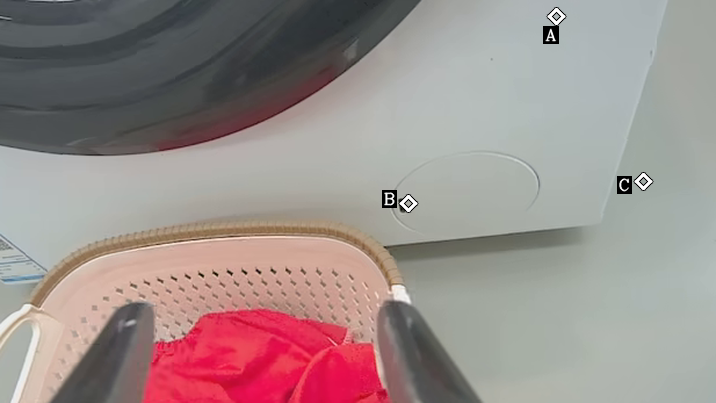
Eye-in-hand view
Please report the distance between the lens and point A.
about 35.8cm
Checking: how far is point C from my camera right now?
about 55.4cm
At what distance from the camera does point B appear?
about 47.2cm
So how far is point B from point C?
about 23.2cm
